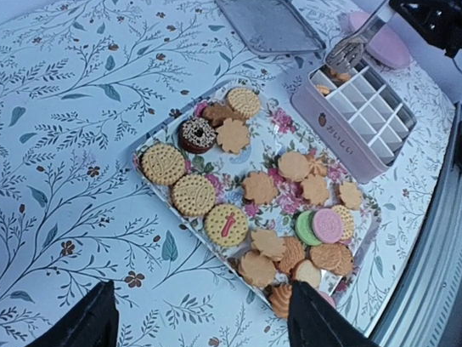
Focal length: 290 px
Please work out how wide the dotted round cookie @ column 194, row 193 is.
4.6 centimeters.
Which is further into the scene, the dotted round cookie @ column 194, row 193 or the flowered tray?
The flowered tray.
